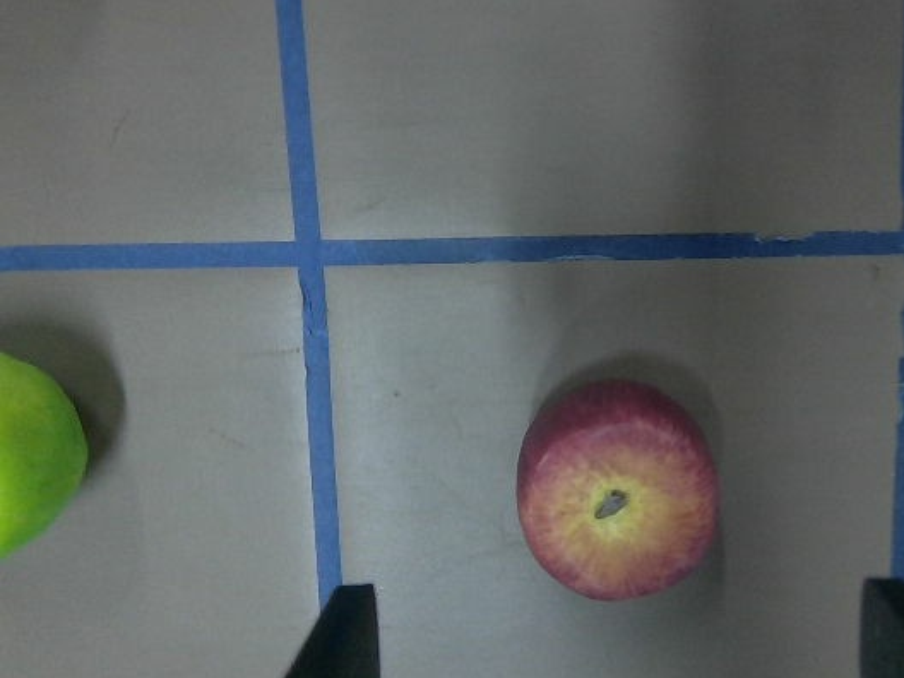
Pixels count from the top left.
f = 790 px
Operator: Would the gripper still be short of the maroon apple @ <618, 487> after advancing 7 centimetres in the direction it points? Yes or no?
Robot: yes
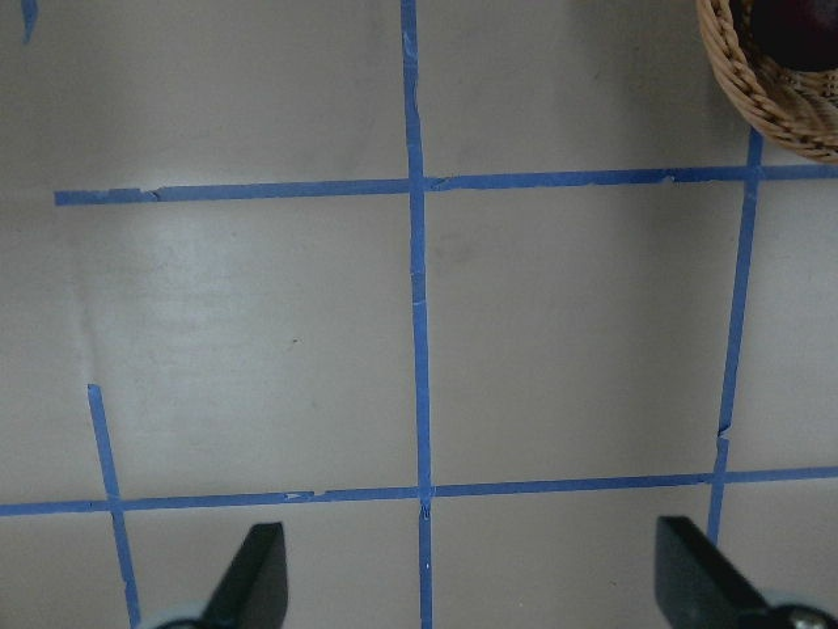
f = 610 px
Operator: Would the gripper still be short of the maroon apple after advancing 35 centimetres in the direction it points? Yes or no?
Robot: no
